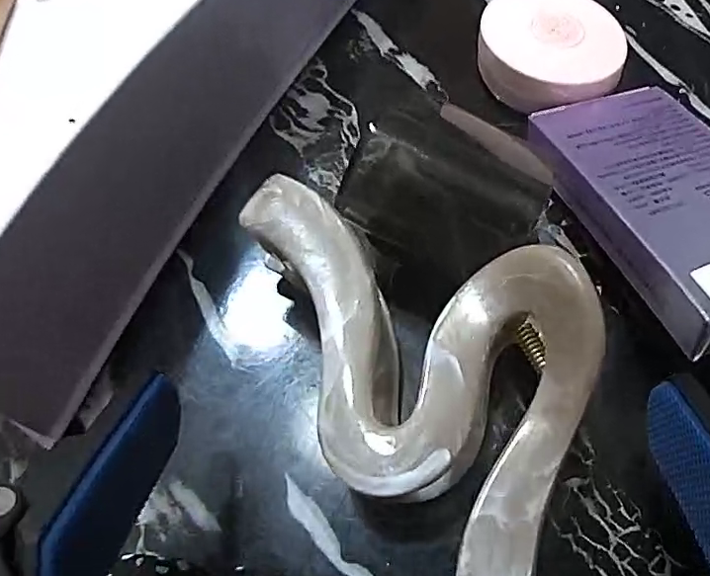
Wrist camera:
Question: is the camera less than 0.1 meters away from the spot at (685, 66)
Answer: no

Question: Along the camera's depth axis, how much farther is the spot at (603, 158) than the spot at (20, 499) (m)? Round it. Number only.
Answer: 0.07

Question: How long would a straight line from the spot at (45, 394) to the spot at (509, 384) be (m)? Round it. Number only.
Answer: 0.12

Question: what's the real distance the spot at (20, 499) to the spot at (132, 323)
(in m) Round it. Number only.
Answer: 0.09

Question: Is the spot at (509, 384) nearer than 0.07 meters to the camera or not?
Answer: no

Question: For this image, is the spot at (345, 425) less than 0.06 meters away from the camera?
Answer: no

